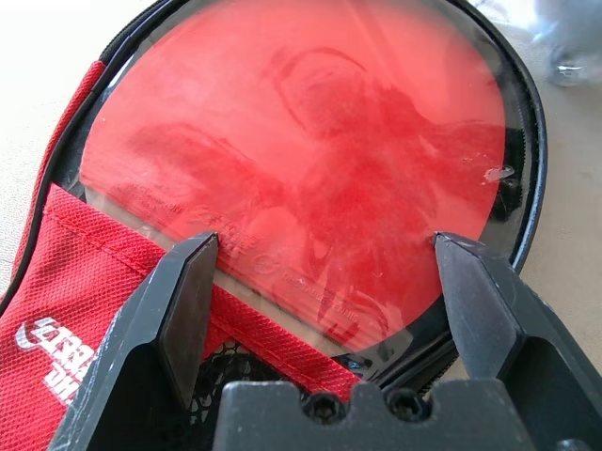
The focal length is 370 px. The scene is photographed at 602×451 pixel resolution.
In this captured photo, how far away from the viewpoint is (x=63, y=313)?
118 mm

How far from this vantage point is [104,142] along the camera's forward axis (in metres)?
0.138

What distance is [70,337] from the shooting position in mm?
115

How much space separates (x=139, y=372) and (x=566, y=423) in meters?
0.081

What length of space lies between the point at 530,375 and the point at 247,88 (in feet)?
0.428

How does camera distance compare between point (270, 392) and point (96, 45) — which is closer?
point (270, 392)

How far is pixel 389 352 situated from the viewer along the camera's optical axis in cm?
11.8

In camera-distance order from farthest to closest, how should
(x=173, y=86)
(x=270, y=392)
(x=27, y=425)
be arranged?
1. (x=173, y=86)
2. (x=27, y=425)
3. (x=270, y=392)

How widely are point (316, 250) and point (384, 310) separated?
0.030 m

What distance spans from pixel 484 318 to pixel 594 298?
0.077 m

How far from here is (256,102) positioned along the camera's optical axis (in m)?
0.145

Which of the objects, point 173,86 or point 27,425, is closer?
point 27,425

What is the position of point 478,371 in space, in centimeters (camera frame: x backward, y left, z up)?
(-9.0, -4.5, -3.6)

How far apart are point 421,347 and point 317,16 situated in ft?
0.449

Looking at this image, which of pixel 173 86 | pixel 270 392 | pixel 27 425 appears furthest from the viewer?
pixel 173 86

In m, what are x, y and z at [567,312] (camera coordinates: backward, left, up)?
(-0.131, -0.098, -0.031)

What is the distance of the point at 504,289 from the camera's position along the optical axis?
0.084m

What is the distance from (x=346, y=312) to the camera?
0.123 metres

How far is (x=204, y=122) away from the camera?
141mm

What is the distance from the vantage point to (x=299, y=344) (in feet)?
0.372

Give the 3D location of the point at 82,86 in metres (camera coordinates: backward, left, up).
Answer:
(-0.140, 0.082, 0.053)

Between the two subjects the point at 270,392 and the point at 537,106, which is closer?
the point at 270,392
